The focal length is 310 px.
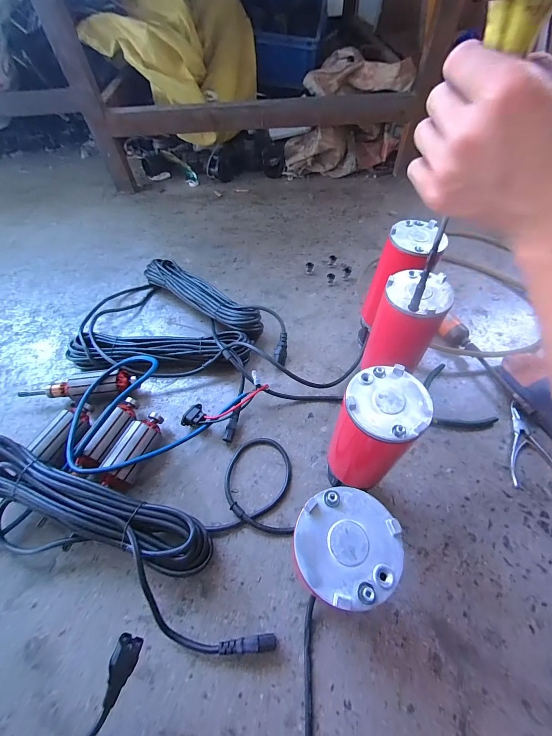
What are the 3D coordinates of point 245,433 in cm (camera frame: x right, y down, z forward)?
(-5.1, 11.0, 52.5)

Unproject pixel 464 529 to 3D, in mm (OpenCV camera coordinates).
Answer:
(260, 223, 432)

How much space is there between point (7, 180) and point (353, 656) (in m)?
1.621

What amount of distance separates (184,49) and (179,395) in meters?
1.004

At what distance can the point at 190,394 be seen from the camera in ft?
1.881

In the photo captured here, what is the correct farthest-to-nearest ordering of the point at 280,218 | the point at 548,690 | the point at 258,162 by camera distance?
the point at 258,162
the point at 280,218
the point at 548,690

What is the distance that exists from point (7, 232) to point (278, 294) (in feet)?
2.806

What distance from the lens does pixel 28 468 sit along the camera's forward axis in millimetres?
425

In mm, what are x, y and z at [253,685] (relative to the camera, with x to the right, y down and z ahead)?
(-26, 359, 354)

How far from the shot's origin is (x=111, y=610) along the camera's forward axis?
15.66 inches

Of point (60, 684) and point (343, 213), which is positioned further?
point (343, 213)

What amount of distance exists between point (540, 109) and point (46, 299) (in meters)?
0.903

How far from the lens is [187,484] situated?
48.3 cm

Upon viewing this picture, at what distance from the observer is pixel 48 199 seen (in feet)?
3.353

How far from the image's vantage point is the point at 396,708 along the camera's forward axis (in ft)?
1.099

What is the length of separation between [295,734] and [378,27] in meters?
2.233

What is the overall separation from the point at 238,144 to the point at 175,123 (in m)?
0.221

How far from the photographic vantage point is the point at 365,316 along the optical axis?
0.548 m

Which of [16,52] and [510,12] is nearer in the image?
[510,12]

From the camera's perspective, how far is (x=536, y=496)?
1.490ft

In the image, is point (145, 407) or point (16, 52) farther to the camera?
point (16, 52)

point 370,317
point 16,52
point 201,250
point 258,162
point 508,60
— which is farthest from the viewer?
point 16,52

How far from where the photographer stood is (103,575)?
1.368 feet
